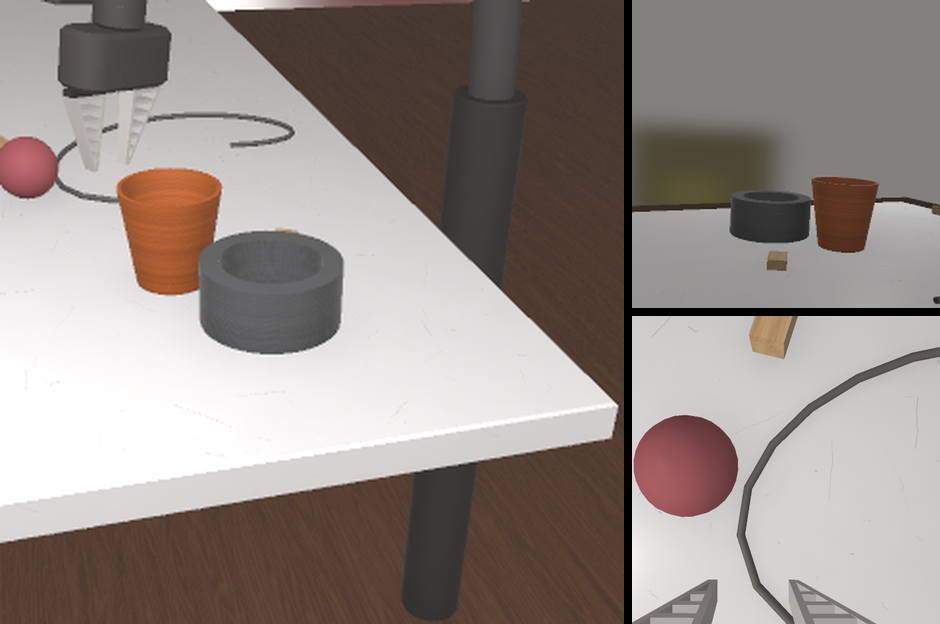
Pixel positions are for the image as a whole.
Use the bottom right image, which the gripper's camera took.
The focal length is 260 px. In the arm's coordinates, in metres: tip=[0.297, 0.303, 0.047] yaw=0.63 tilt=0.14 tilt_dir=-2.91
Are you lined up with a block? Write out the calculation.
Block: at (772, 335)
Where the gripper would land: (759, 570)
Error right in the picture ≈ 0.010 m
Error up in the picture ≈ 0.144 m
Picture right, in the arm's axes = (cos(yaw), sin(yaw)) = (cos(0.63), sin(0.63)) = (0.808, 0.589)
Picture up, in the arm's axes = (-sin(yaw), cos(yaw)) = (-0.589, 0.808)
Move = error right × picture right + error up × picture up = 0.010 × (0.808, 0.589) + 0.144 × (-0.589, 0.808) = (-0.077, 0.122) m
Target = tip + move = (0.297, 0.303) + (-0.077, 0.122) = (0.220, 0.425) m
Distance to move = √((-0.077)² + 0.122²) = 0.144 m
Lined up (within 0.02 m)? 0.144 ≥ 0.02, so no
